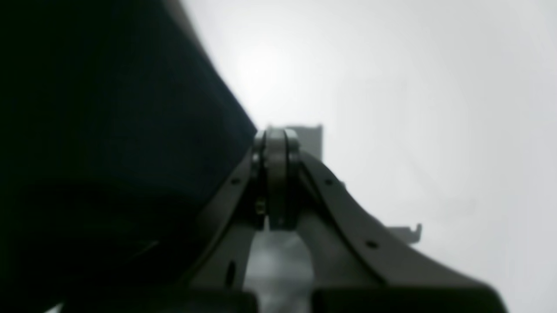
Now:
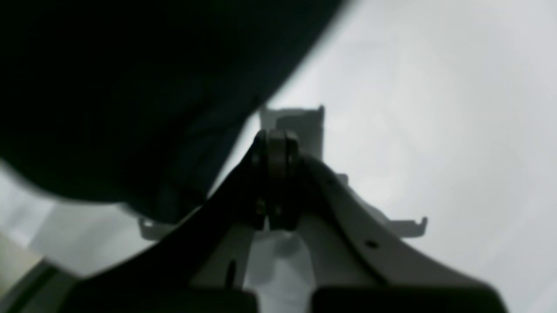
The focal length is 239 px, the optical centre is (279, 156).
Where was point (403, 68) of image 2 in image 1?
hidden
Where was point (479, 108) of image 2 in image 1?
hidden
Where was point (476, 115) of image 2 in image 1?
hidden
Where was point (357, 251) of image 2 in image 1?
on the gripper
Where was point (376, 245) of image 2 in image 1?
on the gripper
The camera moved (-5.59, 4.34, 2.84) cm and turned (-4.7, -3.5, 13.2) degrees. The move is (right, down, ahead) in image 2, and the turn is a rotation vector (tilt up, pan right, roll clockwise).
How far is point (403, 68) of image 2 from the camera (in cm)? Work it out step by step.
In image 1: hidden, so can't triangulate
Estimated depth ≈ 14.7 cm
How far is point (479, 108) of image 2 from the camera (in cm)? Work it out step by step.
In image 1: hidden, so can't triangulate
Estimated depth ≈ 15.3 cm
